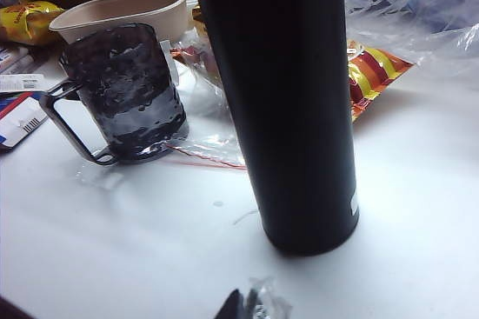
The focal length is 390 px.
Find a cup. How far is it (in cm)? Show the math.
Location: (125, 96)
Endpoints: (87, 37), (132, 163)
Size in the image = sqrt((132 - 87)^2 + (163 - 37)^2) = 134 px
True size ≈ 11.2 cm
Depth = focal length * true size / size in the image = 390 * 11.2 / 134 = 32.6 cm
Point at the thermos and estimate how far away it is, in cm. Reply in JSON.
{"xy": [282, 87], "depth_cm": 17.2}
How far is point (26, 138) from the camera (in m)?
0.413
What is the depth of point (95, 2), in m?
0.582
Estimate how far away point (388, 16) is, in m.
0.422
